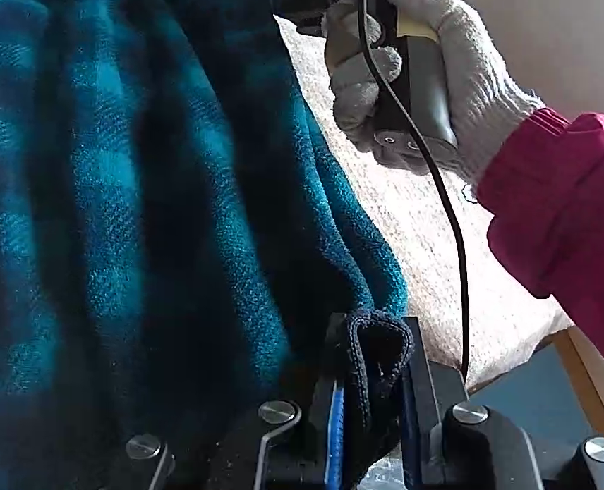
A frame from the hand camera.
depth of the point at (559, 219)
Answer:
The camera is 7 in from the point at (559, 219).
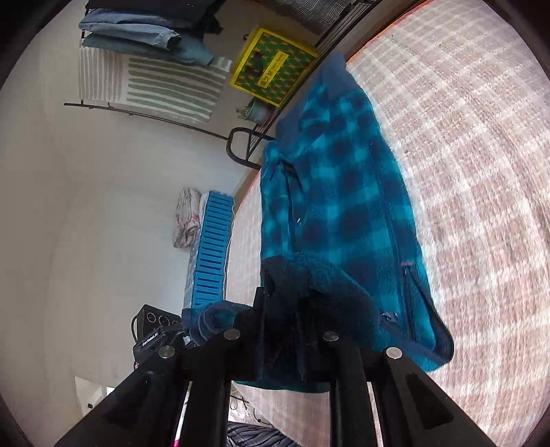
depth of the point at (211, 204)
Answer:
The camera is 84 in from the point at (211, 204).
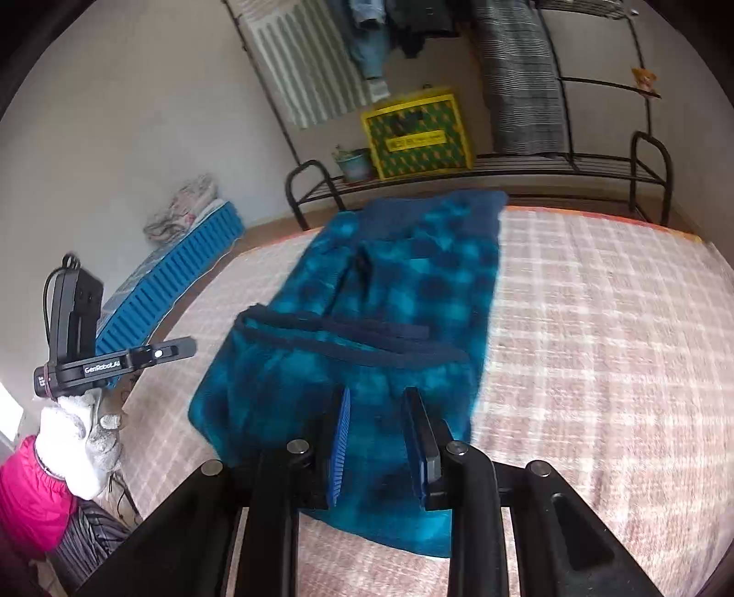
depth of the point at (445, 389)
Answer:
The camera is 7 in from the point at (445, 389).
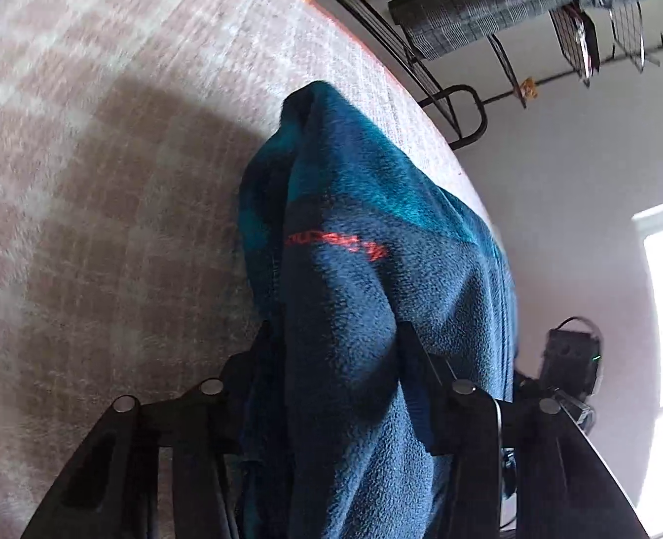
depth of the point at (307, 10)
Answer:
The camera is 10 in from the point at (307, 10).
